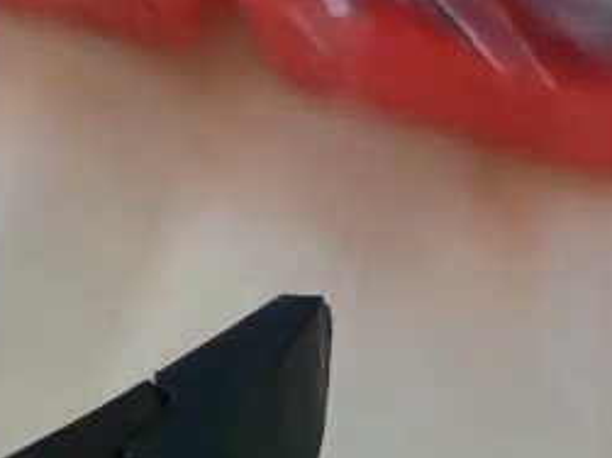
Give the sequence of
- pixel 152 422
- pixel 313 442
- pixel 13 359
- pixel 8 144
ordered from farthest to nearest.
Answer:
1. pixel 8 144
2. pixel 13 359
3. pixel 313 442
4. pixel 152 422

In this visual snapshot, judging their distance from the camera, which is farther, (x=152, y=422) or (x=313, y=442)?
(x=313, y=442)

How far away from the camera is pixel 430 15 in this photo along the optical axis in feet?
0.88

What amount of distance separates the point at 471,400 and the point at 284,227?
73 mm

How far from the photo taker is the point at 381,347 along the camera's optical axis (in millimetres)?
225

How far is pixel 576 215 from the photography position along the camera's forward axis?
244mm

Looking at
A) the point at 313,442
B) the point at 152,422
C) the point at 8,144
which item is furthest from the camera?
the point at 8,144

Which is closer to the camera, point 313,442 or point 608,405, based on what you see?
point 313,442

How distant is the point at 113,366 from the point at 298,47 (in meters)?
0.10

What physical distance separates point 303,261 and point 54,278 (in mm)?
67

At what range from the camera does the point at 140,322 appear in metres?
0.23

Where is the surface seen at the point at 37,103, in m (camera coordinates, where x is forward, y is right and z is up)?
(0.250, -0.078, 0.038)

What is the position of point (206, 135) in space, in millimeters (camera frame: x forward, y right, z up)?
(249, -29, 29)

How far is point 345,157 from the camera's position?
0.814 ft

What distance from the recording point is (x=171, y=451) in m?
0.07

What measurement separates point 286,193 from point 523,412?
94mm

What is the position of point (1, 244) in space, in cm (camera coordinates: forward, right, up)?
(23.2, -8.1, -0.4)

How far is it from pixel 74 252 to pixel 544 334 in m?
0.14

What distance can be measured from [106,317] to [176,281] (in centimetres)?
2.0

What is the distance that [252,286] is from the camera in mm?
230

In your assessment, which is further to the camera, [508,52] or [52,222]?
[508,52]

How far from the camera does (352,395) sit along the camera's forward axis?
0.718ft

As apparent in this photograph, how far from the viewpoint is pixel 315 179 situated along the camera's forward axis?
245 millimetres
